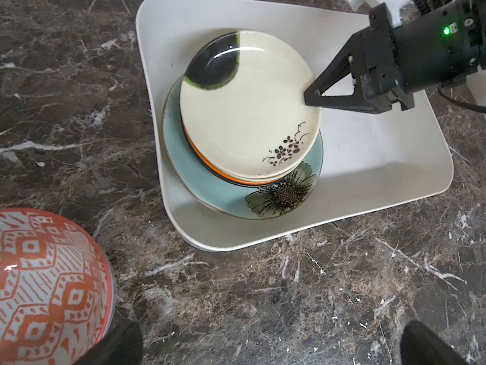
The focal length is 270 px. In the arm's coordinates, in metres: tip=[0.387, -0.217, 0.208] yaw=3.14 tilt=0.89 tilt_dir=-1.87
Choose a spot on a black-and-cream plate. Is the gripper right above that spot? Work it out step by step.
Black-and-cream plate: at (247, 105)
Spot straight below the gripper: (201, 311)
Gap right in the picture: about 0.031 m
Gap up in the picture: about 0.206 m
Picture right, in the arm's axes = (cos(yaw), sin(yaw)) = (cos(3.14), sin(3.14)) = (-1.000, 0.002)
Picture up, in the arm's axes = (-sin(yaw), cos(yaw)) = (-0.002, -1.000)
Move = gap right * picture right + gap up * picture up = 0.031 * (-1.000, 0.002) + 0.206 * (-0.002, -1.000) = (-0.031, -0.206) m
Target = tip + move = (0.387, -0.217) + (-0.031, -0.206) = (0.356, -0.423) m
Distance to move = sqrt((-0.031)^2 + (-0.206)^2) = 0.208 m
Lined up (within 0.02 m)? 0.208 >= 0.02, so no
